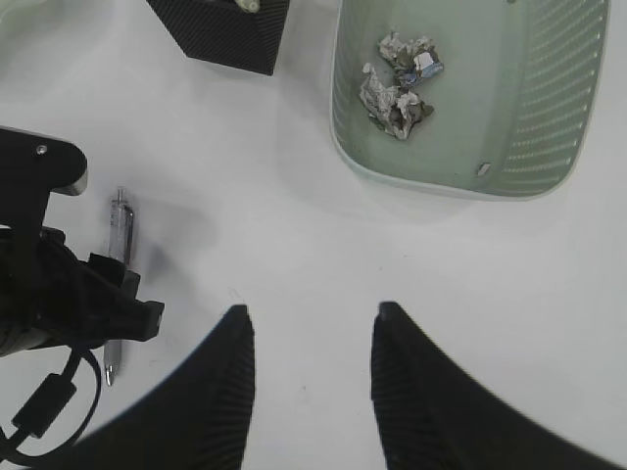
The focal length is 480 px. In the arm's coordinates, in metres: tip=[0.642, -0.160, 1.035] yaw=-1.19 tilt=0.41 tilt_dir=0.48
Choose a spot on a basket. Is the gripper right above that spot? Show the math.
Basket: pixel (512, 97)
Spot straight below the gripper: (318, 243)
Error right in the picture ≈ 0.149 m
Error up in the picture ≈ 0.112 m
Picture right, in the arm's axes = (cos(yaw), sin(yaw)) = (cos(-1.19), sin(-1.19)) = (0.372, -0.928)
Picture up, in the arm's axes = (-sin(yaw), cos(yaw)) = (0.928, 0.372)
Move = error right × picture right + error up × picture up = 0.149 × (0.372, -0.928) + 0.112 × (0.928, 0.372) = (0.159, -0.097) m
New position = tip + move = (0.642, -0.160) + (0.159, -0.097) = (0.801, -0.257) m
Distance to move = √(0.159² + (-0.097)²) = 0.186 m
Lined up (within 0.02 m)? 0.186 ≥ 0.02, so no
